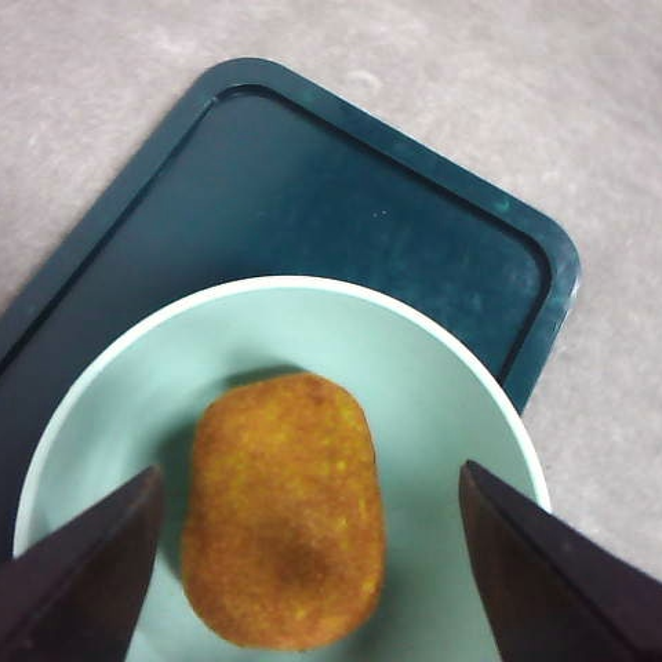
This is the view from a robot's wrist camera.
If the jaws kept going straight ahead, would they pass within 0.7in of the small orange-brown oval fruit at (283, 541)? No.
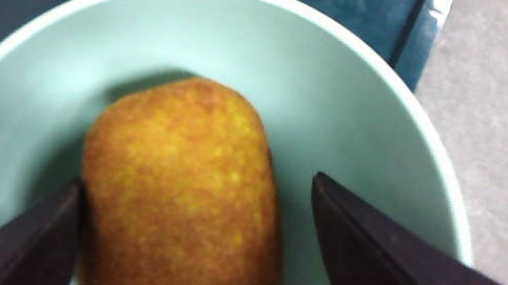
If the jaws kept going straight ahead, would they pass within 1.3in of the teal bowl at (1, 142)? No.
